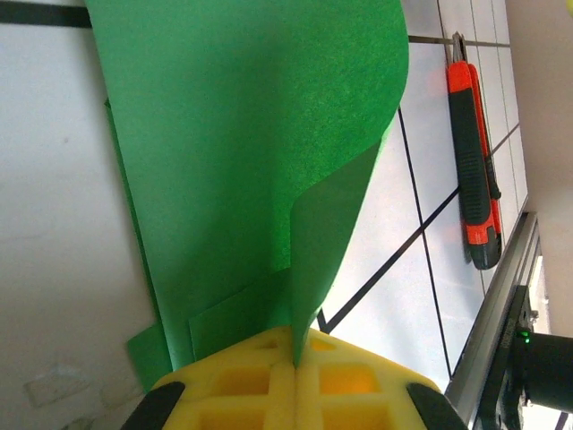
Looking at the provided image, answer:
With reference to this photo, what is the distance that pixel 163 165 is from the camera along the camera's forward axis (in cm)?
8.0

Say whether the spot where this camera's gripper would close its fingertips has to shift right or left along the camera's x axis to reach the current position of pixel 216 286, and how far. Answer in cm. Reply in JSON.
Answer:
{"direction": "left", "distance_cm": 1.9}

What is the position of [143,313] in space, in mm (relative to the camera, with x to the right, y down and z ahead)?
(-30, 21, 75)

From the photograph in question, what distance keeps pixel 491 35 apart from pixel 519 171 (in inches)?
7.20

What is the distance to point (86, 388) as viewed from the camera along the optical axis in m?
0.07

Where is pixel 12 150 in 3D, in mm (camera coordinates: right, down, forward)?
(-47, -11, 60)

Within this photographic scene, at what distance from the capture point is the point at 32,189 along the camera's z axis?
62mm

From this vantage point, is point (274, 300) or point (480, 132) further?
point (480, 132)

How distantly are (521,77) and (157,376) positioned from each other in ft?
1.95

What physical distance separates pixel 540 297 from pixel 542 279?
4.6cm

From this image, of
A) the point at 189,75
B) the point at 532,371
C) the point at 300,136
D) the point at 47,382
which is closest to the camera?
the point at 47,382

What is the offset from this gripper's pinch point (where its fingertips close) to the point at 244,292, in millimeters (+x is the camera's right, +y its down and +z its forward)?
(-12, -14, 1)

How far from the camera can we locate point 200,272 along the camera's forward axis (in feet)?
0.28

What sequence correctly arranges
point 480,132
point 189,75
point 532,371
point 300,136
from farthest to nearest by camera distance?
point 532,371 > point 480,132 > point 300,136 > point 189,75

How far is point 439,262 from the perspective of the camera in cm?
21.2

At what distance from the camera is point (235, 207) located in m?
0.09

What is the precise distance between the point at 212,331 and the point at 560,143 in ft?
1.94

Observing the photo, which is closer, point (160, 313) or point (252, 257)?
point (160, 313)

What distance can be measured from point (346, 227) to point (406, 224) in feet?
0.32

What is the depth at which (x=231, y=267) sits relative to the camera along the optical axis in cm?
9.3

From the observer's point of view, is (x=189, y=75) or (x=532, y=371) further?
(x=532, y=371)

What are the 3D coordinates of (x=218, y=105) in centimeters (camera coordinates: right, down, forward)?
(-1.7, -2.9, 9.1)

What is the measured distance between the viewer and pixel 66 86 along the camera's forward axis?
0.07 metres

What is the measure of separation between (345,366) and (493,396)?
264mm

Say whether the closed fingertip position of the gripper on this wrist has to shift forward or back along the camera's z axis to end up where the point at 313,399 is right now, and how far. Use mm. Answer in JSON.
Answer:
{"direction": "back", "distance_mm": 34}

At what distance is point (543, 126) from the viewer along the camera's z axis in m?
0.50

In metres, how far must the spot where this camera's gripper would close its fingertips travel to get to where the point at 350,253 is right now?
0.05
